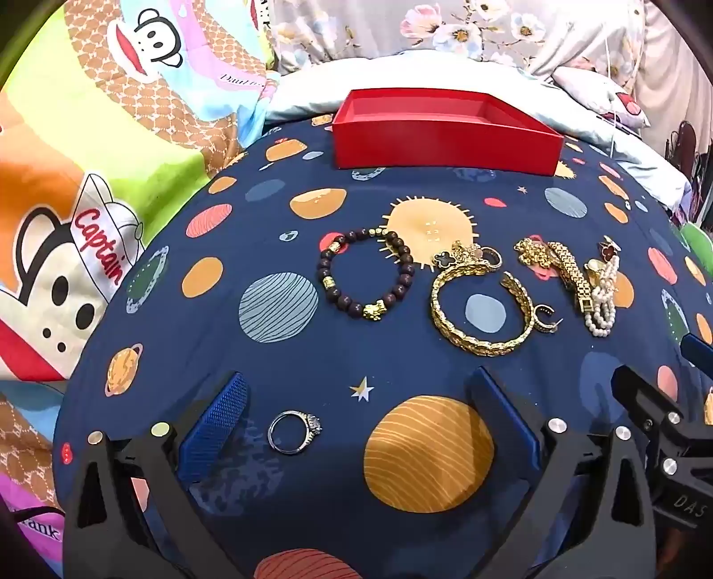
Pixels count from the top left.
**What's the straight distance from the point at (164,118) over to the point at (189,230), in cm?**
22.5 cm

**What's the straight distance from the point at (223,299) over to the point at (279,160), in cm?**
21.4 cm

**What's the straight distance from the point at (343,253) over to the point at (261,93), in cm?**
50.5 cm

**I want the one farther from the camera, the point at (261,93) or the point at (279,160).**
The point at (261,93)

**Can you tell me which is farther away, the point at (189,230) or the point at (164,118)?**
The point at (164,118)

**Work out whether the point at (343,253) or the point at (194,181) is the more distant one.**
The point at (194,181)

